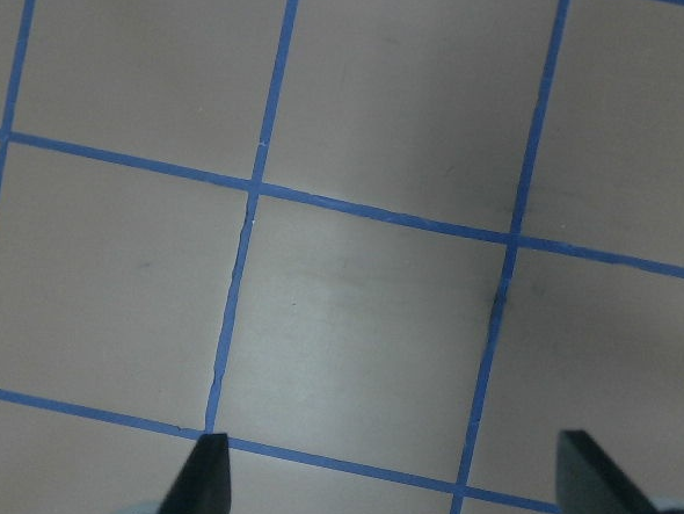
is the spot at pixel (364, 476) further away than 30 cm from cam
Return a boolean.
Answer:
True
